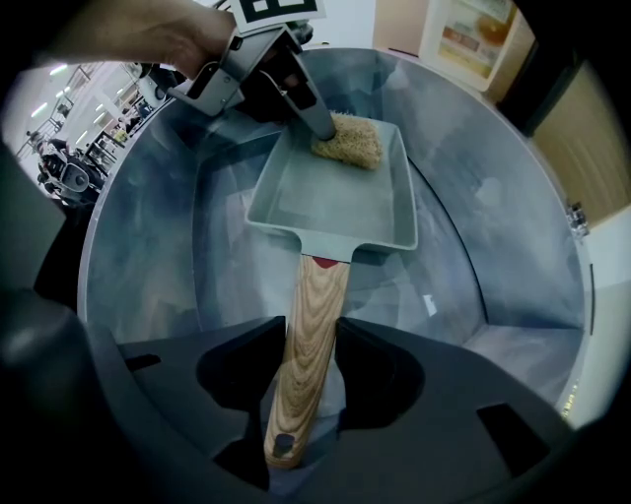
Q: I want to know how far the surface at <379, 219> is from the camera. Report lengths in inches.
A: about 6.3 inches
Q: Please report the distance between the lens and the surface at <337, 209>. Report lengths in inches.
A: about 6.6 inches
Q: So how far away from us is the surface at <322, 122> in this picture? Report lengths in inches.
A: about 5.2 inches
Q: Looking at this photo, what's the depth of the surface at <233, 209>? Report lengths in inches.
A: about 6.9 inches
Q: So which is further, the surface at <290, 256> or the surface at <300, 140>?
A: the surface at <300, 140>
Q: How far off is the surface at <388, 214> from whoever took this picture? Report lengths in inches.
A: about 6.4 inches
Q: The surface at <388, 214> to the surface at <290, 256>, how far? Report lengths in inches.
A: about 4.9 inches
